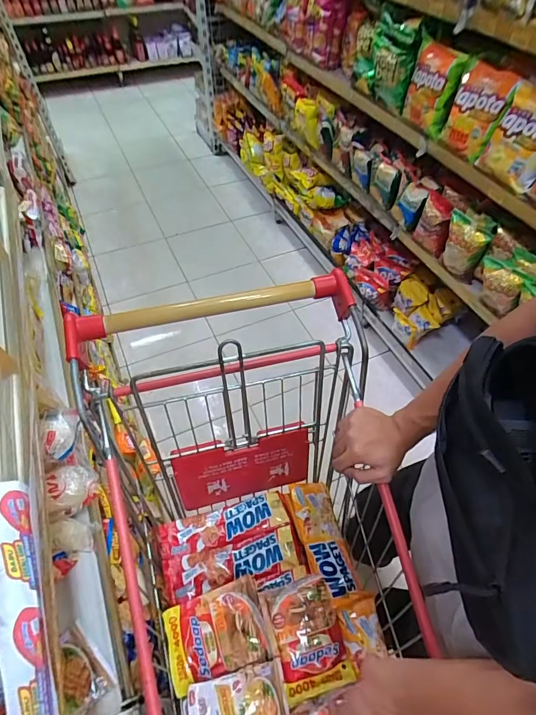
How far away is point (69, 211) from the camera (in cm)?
192.5

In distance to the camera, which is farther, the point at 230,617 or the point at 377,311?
the point at 377,311

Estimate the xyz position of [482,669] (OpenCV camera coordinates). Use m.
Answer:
(0.205, 0.299, 0.373)

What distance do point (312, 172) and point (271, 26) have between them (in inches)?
28.97

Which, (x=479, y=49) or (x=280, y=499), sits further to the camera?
(x=479, y=49)

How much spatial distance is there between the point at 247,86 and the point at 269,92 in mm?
137

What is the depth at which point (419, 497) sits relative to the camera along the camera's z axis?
0.575 m

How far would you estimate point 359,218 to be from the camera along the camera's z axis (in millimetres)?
1870

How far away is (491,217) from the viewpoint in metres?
1.168

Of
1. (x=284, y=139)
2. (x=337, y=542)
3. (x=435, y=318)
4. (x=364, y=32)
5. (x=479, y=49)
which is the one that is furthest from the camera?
(x=284, y=139)

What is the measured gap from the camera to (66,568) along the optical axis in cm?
58.9

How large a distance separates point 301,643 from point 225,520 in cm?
26.1

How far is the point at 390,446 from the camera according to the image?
536 mm

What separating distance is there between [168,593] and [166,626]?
10.0 centimetres

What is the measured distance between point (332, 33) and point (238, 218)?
1121mm

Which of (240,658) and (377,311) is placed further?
(377,311)

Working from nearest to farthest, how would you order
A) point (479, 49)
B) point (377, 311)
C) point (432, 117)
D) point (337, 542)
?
point (337, 542) → point (479, 49) → point (432, 117) → point (377, 311)

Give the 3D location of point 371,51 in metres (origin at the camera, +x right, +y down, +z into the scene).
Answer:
(0.331, -0.981, 1.246)

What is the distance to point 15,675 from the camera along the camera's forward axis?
10.80 inches

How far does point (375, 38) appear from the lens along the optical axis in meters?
1.201

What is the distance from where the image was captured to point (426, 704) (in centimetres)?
39.7

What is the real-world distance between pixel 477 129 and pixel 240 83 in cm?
191.6

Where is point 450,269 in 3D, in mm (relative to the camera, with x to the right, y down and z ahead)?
(599, -289, 1277)
